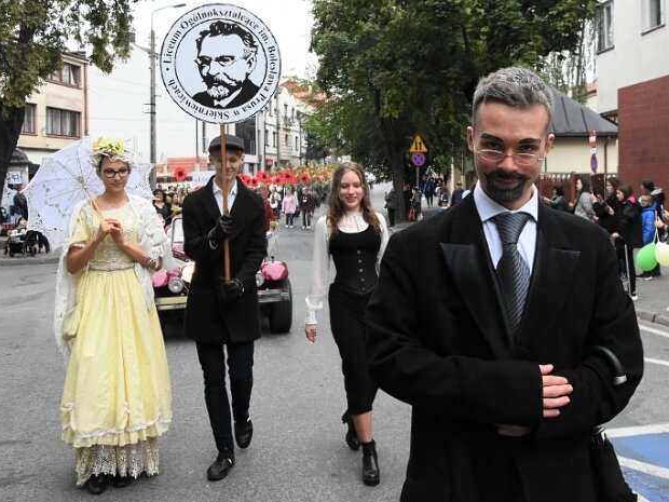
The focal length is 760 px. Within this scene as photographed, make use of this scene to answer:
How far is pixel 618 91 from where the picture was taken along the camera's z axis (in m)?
22.9

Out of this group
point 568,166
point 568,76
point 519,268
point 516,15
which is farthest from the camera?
point 568,76

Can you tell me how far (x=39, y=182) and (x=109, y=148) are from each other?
2.96 ft

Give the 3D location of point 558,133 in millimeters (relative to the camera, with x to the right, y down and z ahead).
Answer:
(11075, -5820, 37251)

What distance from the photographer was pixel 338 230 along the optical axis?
16.1 feet

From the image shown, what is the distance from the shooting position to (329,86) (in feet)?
116

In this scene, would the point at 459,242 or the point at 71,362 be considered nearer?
the point at 459,242

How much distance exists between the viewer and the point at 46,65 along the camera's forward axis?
22.5m

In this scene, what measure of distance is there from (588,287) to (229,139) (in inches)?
134

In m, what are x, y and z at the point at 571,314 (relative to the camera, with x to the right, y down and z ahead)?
(0.61, 0.16, 1.93)

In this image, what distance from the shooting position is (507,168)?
1975mm

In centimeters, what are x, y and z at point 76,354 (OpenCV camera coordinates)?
(-149, 60, 446)

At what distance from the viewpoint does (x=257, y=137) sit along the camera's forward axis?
7787 cm

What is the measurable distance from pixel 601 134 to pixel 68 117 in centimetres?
2964

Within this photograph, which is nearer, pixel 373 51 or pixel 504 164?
pixel 504 164

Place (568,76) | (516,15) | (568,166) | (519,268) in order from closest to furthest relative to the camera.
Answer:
(519,268) → (516,15) → (568,166) → (568,76)

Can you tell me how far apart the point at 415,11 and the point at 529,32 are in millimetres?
3630

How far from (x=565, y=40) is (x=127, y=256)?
20.0 meters

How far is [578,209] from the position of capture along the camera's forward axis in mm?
15070

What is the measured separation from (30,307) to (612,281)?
486 inches

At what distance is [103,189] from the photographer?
5.24 m

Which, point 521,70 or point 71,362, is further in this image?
point 71,362

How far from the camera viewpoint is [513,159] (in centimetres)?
198
